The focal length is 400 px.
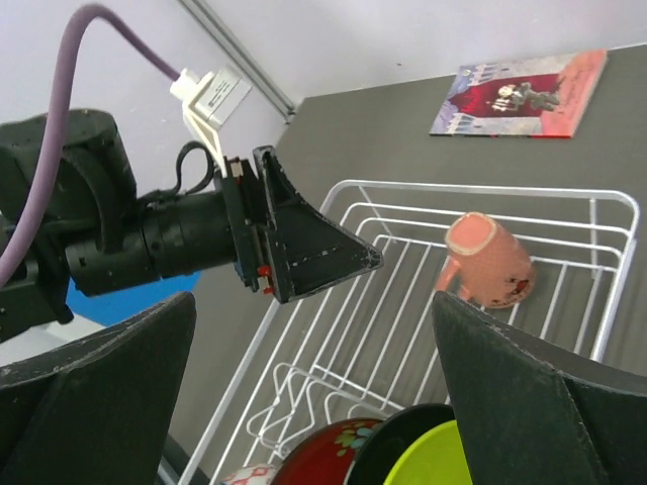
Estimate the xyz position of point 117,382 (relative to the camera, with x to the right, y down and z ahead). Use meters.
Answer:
(-0.048, 0.032, 0.091)

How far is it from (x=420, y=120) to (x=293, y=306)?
0.36 metres

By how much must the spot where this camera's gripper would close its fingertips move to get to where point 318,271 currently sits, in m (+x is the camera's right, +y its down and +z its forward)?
(0.001, -0.003, 0.125)

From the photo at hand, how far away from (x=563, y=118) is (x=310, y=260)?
1.328 feet

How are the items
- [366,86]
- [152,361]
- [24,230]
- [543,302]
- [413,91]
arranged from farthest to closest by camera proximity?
[366,86]
[413,91]
[543,302]
[24,230]
[152,361]

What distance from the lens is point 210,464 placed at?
1.743ft

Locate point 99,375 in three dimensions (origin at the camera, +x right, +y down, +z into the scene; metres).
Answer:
(-0.048, 0.028, 0.084)

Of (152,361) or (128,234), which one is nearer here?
(152,361)

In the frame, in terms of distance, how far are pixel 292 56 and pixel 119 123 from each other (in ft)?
1.17

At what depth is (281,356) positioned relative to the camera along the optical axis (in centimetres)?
55.5

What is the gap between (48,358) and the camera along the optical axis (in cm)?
8.4

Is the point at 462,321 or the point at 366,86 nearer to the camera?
the point at 462,321

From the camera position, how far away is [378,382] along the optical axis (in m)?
0.45

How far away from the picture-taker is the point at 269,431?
50.2 cm

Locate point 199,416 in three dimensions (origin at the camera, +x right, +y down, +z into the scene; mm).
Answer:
(-184, 255, 587)

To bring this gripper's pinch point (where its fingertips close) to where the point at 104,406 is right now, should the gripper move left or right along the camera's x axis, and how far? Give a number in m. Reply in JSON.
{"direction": "left", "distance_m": 0.044}

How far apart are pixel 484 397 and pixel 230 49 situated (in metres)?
0.88

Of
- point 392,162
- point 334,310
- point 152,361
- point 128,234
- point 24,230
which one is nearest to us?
point 152,361

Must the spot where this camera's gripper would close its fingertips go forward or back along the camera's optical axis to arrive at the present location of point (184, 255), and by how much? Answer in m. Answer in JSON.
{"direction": "forward", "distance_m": 0.118}

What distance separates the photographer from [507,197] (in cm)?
47.6

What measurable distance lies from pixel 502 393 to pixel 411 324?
381 millimetres

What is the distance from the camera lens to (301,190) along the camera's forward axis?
28.59 inches

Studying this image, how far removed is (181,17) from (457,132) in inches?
22.71

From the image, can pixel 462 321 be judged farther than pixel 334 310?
No

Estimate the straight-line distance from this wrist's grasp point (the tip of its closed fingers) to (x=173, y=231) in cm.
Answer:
15.2

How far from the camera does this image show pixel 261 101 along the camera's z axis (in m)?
0.91

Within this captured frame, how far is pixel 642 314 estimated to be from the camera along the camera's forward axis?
0.34 meters
